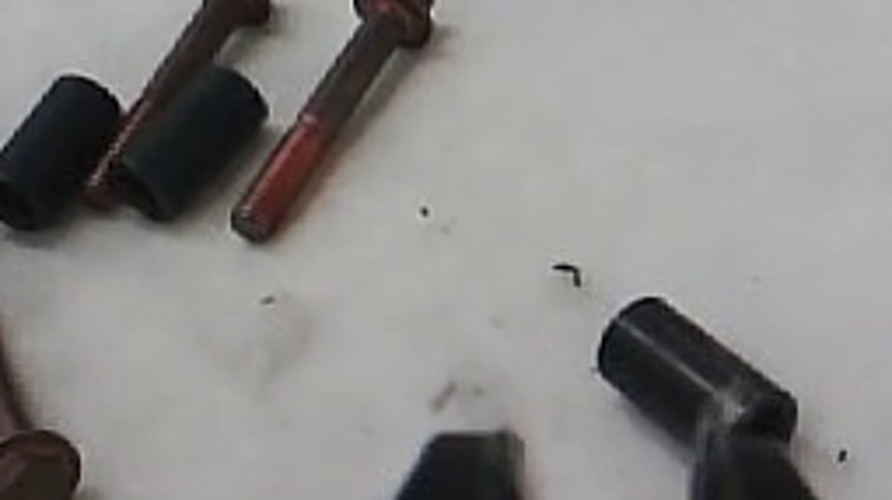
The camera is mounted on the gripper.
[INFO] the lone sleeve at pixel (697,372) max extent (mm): 37
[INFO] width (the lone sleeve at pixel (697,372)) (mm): 18
